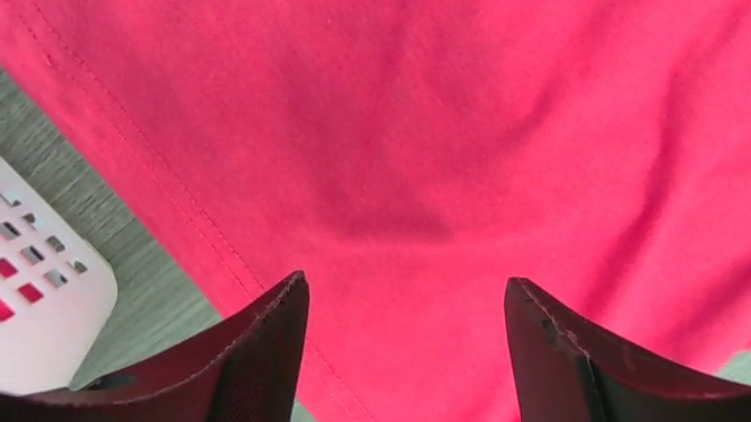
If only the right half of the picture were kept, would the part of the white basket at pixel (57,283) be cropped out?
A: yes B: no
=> A
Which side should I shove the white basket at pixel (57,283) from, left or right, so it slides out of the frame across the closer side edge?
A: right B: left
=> A
